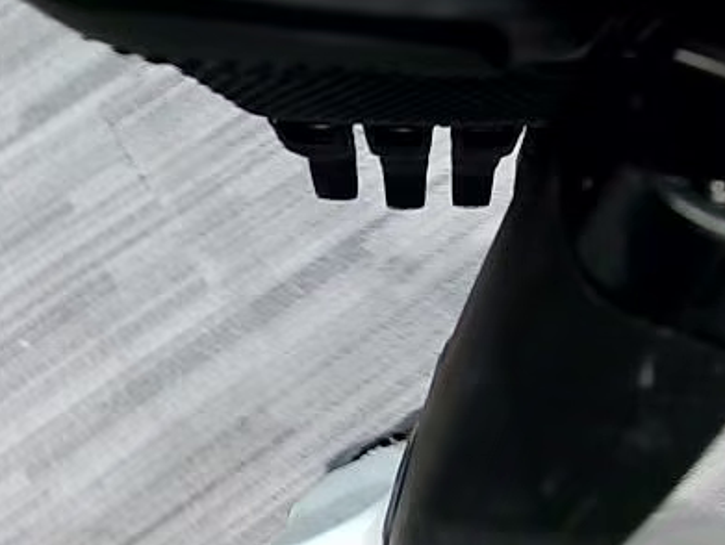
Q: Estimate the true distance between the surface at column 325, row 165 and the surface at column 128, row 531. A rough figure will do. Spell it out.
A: six hundred ten millimetres
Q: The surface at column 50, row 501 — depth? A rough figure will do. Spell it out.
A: six hundred fifty-eight millimetres
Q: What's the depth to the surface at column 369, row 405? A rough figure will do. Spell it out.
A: five hundred ninety-five millimetres
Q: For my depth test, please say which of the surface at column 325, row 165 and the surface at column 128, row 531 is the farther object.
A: the surface at column 128, row 531
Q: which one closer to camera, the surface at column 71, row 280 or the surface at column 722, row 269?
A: the surface at column 722, row 269
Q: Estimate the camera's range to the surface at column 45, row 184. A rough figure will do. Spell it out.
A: seven hundred forty-three millimetres
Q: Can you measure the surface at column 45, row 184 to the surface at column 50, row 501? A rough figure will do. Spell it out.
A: three hundred sixty-four millimetres
